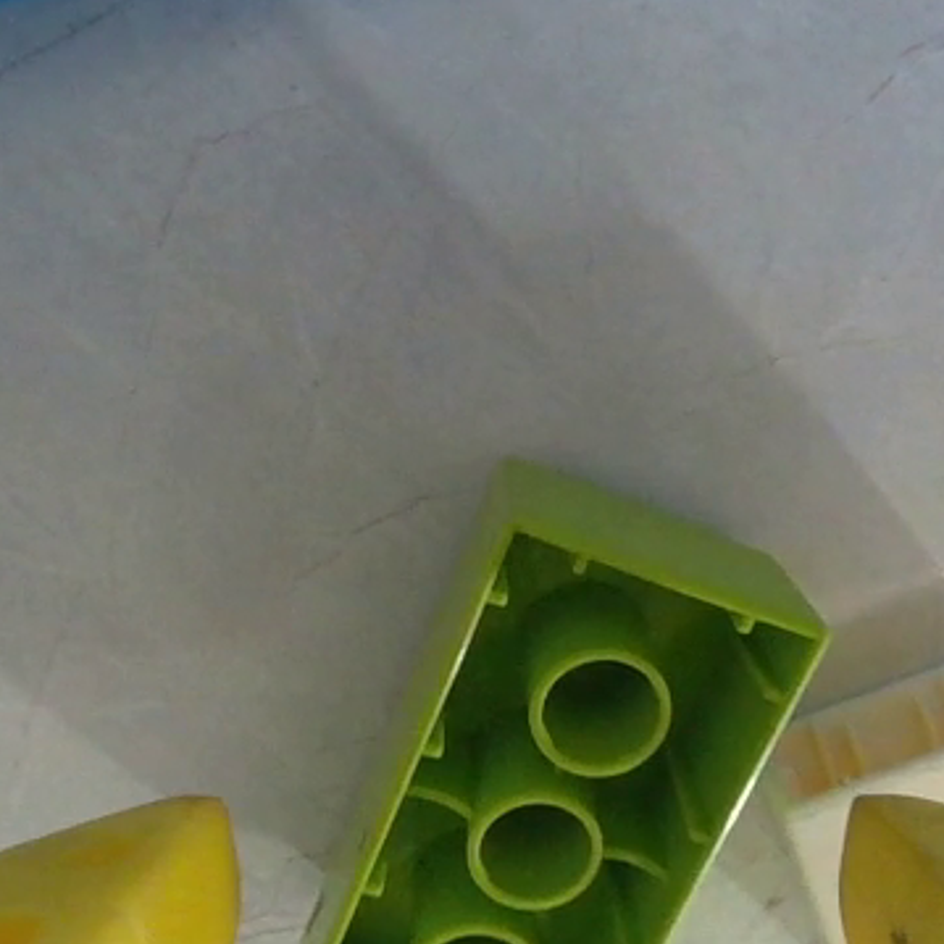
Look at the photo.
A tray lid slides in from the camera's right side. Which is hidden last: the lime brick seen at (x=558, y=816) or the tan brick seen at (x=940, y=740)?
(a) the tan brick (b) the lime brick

b

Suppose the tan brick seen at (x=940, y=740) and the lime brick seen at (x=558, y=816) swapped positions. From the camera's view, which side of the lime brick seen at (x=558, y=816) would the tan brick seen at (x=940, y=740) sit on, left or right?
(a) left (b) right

a

